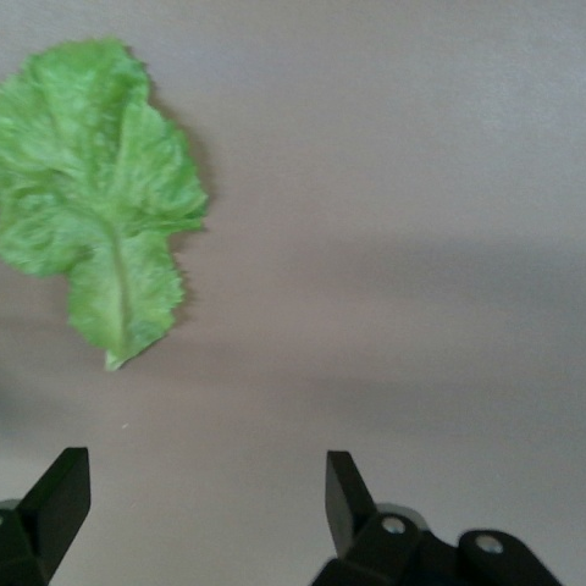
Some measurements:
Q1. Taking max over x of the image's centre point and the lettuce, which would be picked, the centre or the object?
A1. the centre

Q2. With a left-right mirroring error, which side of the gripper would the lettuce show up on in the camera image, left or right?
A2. right

